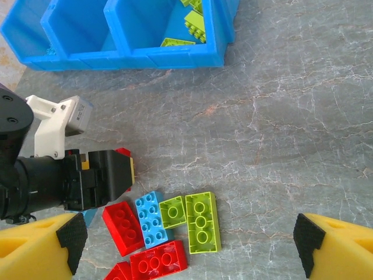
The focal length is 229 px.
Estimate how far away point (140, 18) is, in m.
0.359
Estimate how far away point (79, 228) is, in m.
0.089
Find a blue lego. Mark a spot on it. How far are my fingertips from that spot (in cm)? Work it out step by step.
Where the fingertips would meet: pixel (189, 223), depth ≈ 9.3 cm
Blue lego: pixel (151, 219), depth ≈ 28.4 cm
Ahead = object depth − fingertip depth = 28.4 − 9.3 = 19.1 cm
Right of the fingertips ≈ -4.7 cm
Down from the fingertips ≈ 6.6 cm
Straight-line distance = √(ahead² + right² + down²) = √(19.1² + (-4.7)² + 6.6²) = 20.7 cm
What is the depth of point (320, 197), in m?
0.239
